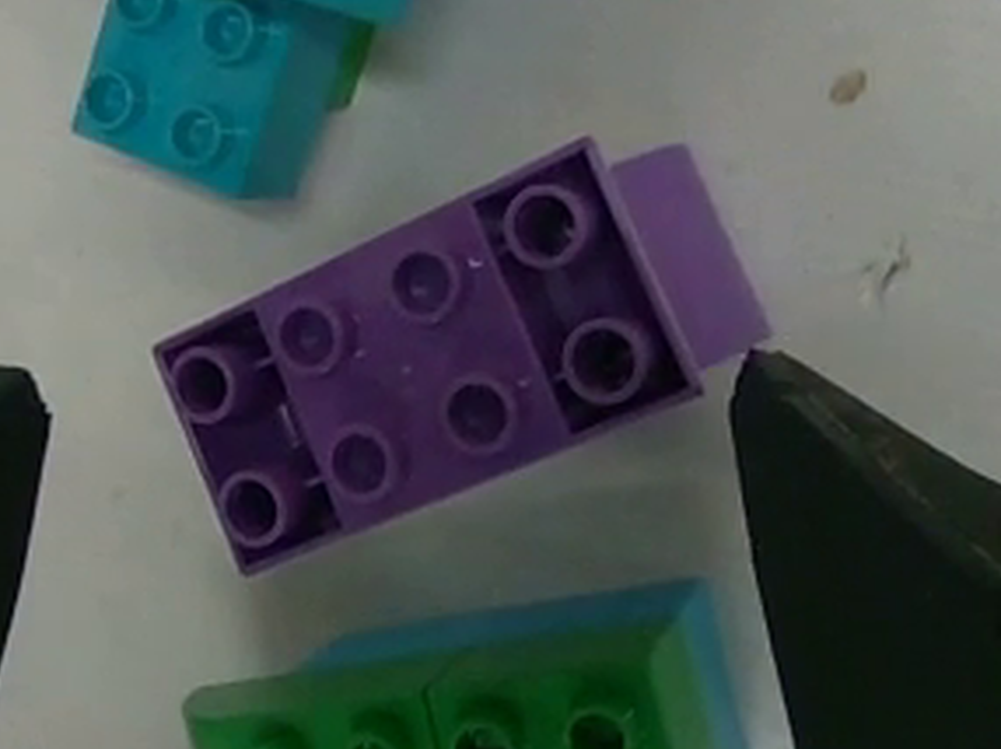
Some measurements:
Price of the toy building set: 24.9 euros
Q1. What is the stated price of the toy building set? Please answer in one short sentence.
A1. The toy building set costs 24.9 euros.

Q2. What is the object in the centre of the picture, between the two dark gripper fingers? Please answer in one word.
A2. Brick

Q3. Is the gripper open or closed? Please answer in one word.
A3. Open

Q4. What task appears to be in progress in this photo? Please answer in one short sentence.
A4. The gripper appears to be positioned to pick up a toy building block.

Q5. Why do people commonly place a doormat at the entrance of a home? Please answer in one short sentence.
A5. People use a doormat so that dirt and moisture can be wiped from shoes before entering.

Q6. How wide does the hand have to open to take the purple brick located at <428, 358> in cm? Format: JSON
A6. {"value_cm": 3.1}

